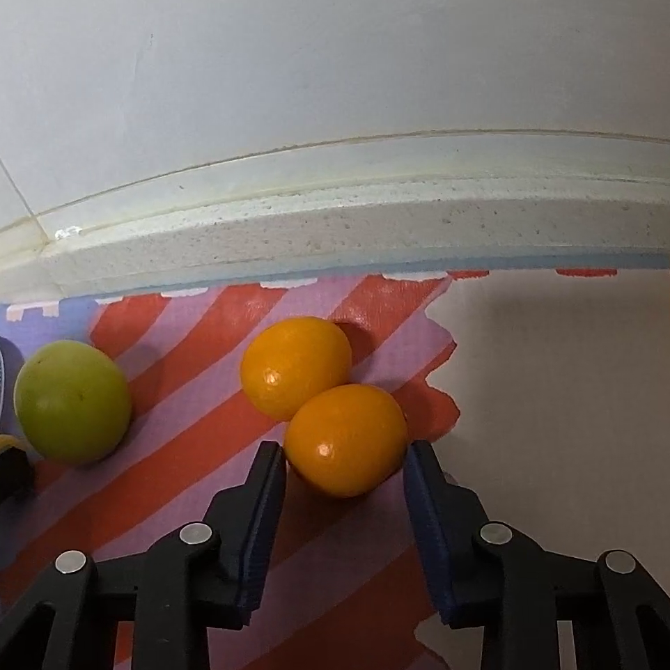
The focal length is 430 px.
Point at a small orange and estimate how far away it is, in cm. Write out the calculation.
Position in the image: (347, 441)
Opposite edges: (301, 476), (395, 401)
Span in the image = √((395 − 301)² + (476 − 401)²) = 120 px
Physical span ≈ 3.3 cm
Distance from the camera = focal length × physical span ÷ span in the image = 430 × 3.3 ÷ 120 = 11.8 cm
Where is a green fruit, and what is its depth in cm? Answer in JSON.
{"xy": [72, 403], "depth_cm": 12.9}
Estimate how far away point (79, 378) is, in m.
0.13
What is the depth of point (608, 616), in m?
0.05
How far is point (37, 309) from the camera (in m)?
0.21
